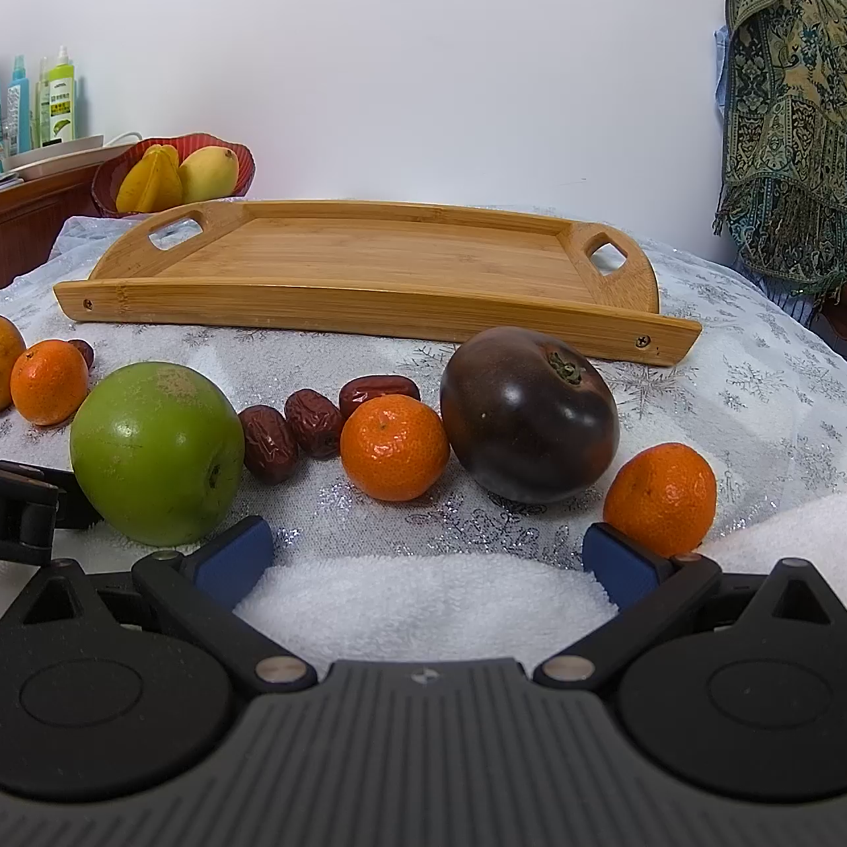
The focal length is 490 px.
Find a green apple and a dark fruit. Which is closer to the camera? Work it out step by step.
Green apple: pixel (155, 437), depth ≈ 12.1 cm
Dark fruit: pixel (526, 409), depth ≈ 14.6 cm
Compare the depths: 12.1 < 14.6
Closer: green apple
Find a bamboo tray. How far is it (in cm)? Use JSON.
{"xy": [398, 269], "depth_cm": 31.8}
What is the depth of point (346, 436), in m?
0.164
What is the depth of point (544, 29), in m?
0.561
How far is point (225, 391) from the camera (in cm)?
21.1
